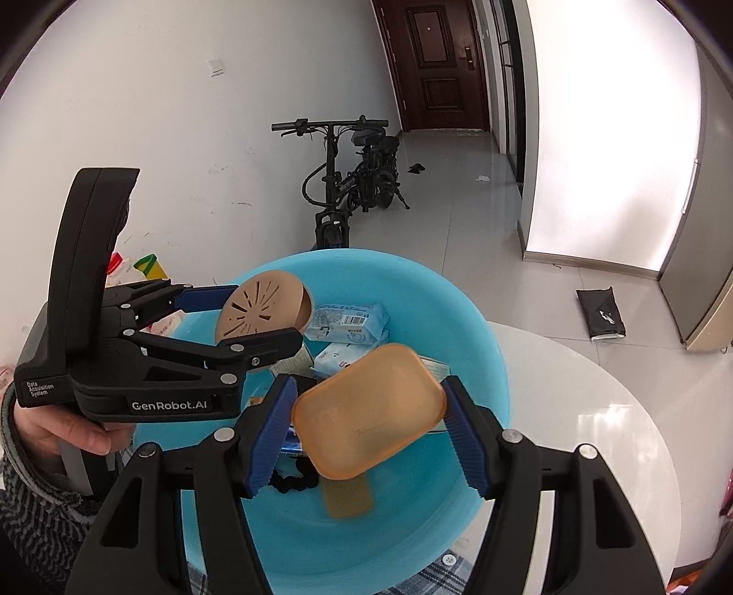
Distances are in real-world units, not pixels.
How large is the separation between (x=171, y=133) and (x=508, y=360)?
1185mm

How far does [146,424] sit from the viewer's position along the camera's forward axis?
17.2 cm

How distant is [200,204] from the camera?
919 millimetres

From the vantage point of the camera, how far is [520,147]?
1.736 meters

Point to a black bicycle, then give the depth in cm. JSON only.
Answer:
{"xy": [353, 183], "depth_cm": 139.1}

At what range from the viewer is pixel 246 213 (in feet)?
3.820

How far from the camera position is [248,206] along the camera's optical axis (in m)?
1.167

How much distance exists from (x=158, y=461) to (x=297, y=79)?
6.226 ft

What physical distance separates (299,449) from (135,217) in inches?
36.54

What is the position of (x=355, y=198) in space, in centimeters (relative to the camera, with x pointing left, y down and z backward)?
(6.0, -65.4, -161.7)

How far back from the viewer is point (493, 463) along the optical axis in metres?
0.066

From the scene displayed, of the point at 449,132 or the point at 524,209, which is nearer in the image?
the point at 524,209

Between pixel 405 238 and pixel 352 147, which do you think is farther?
pixel 352 147

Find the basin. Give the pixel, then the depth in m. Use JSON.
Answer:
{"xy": [458, 321], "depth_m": 0.203}

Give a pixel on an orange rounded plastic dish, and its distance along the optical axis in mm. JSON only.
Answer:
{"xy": [369, 410], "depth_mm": 106}

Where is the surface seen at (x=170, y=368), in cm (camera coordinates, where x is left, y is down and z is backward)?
(8.3, 2.6, -9.7)

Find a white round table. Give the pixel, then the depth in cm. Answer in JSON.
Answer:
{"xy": [596, 403], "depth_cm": 21.8}

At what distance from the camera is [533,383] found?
25.8cm

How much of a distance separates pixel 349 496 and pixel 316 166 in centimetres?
182.6

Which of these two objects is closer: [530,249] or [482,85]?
[530,249]

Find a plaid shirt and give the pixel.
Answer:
(440, 577)

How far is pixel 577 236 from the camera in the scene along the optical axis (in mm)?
1134
